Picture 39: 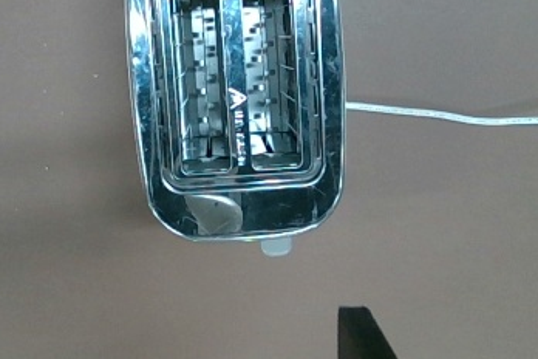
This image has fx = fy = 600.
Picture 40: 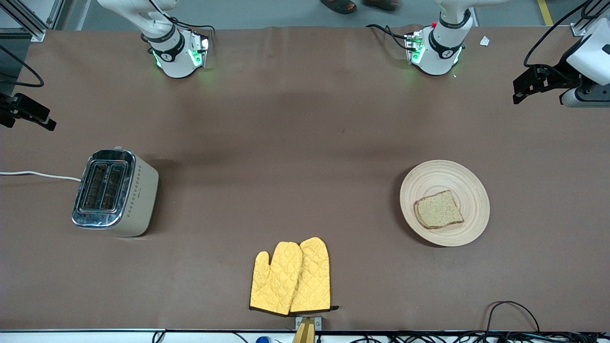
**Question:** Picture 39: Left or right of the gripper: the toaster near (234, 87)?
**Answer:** right

